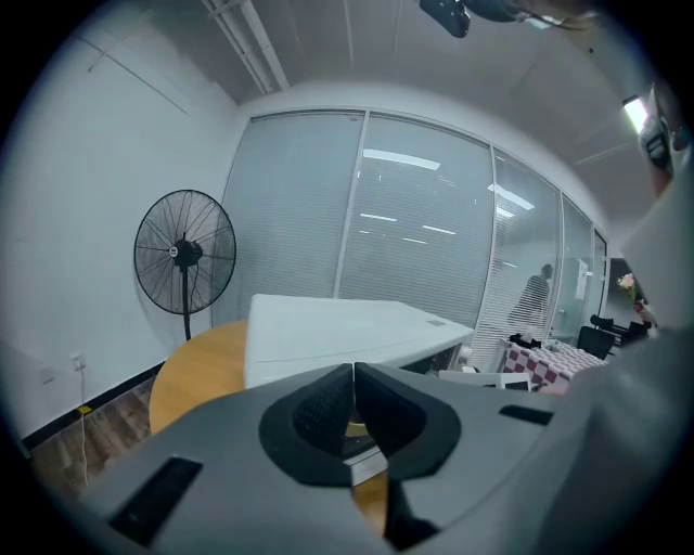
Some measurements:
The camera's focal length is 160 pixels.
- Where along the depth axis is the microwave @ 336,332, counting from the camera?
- 215 mm
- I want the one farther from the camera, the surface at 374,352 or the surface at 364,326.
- the surface at 364,326
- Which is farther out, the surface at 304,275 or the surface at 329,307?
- the surface at 304,275
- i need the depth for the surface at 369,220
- 1012 mm
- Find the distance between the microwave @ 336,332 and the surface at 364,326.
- 55 mm
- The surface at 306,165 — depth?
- 1014 mm
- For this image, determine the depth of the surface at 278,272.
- 1088 mm
